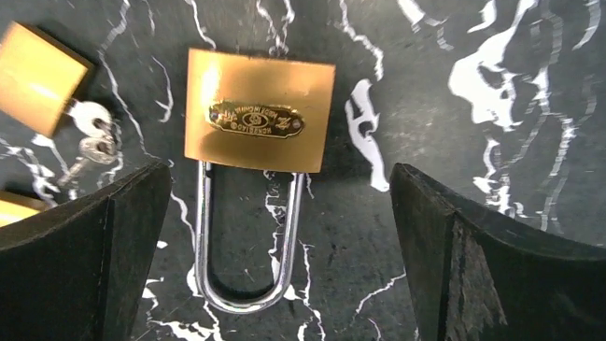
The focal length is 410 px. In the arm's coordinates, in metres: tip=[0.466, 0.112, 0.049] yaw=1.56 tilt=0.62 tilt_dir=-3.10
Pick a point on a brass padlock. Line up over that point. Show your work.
Brass padlock: pixel (259, 99)
Where the gripper would land: (280, 159)
Gap right in the image ~ -0.007 m
Gap up in the image ~ 0.024 m
Image right, in the arm's axes = (cos(yaw), sin(yaw)) = (cos(1.56), sin(1.56)) = (0.011, 1.000)
Image up, in the arm's axes = (-sin(yaw), cos(yaw)) = (-1.000, 0.011)
Move = gap right * image right + gap up * image up = -0.007 * (0.011, 1.000) + 0.024 * (-1.000, 0.011) = (-0.024, -0.007) m
Goal = tip + move = (0.466, 0.112) + (-0.024, -0.007) = (0.442, 0.105) m
Length of the move = sqrt((-0.024)**2 + (-0.007)**2) = 0.025 m
Lined up before the move (within 0.02 m)? 0.025 >= 0.02, so no
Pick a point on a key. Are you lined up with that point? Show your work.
Key: pixel (96, 148)
Where the gripper would land: (280, 159)
Gap right in the image ~ -0.081 m
Gap up in the image ~ 0.000 m
Image right, in the arm's axes = (cos(yaw), sin(yaw)) = (cos(1.56), sin(1.56)) = (0.011, 1.000)
Image up, in the arm's axes = (-sin(yaw), cos(yaw)) = (-1.000, 0.011)
Move = gap right * image right + gap up * image up = -0.081 * (0.011, 1.000) + 0.000 * (-1.000, 0.011) = (-0.001, -0.081) m
Goal = tip + move = (0.466, 0.112) + (-0.001, -0.081) = (0.465, 0.031) m
Length of the move = sqrt((-0.001)**2 + (-0.081)**2) = 0.081 m
Lined up (within 0.02 m)? 0.081 >= 0.02, so no
